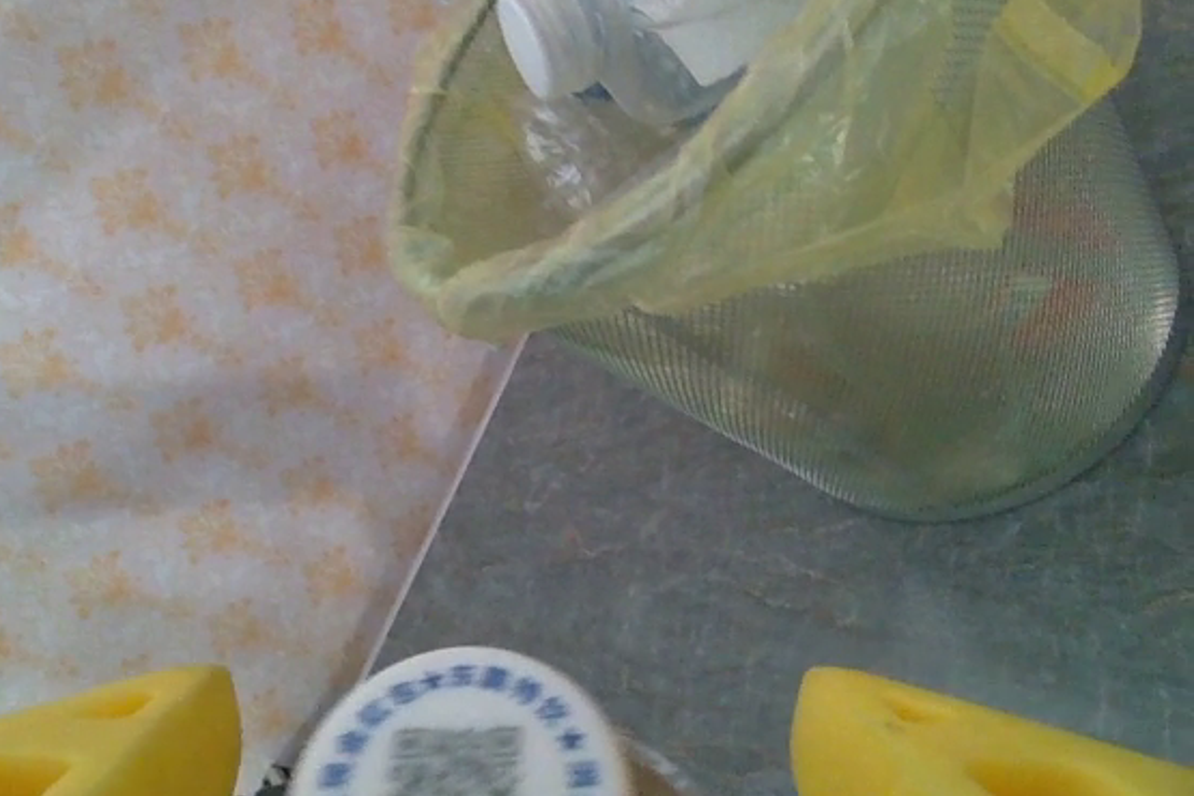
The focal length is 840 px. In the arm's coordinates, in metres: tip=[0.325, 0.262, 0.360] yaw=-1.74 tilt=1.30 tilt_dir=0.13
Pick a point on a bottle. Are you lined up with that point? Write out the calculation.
Bottle: pixel (465, 784)
Where the gripper would land if lowered straight down: (517, 705)
Offset right in the image ≈ 0.009 m, ignoring height (the point only appears left of the landing spot because of the viewpoint)
Offset up in the image ≈ -0.014 m
Image right, in the arm's axes = (cos(yaw), sin(yaw)) = (cos(-1.74), sin(-1.74)) = (-0.168, -0.986)
Image up, in the arm's axes = (-sin(yaw), cos(yaw)) = (0.986, -0.168)
Move = offset right · image right + offset up · image up = 0.009 · (-0.168, -0.986) + (-0.014) · (0.986, -0.168) = (-0.015, -0.007) m
New position = tip + move = (0.325, 0.262) + (-0.015, -0.007) = (0.310, 0.255) m
Distance to move = √((-0.015)² + (-0.007)²) = 0.017 m
Lined up (within 0.02 m)? 0.017 < 0.02, so yes
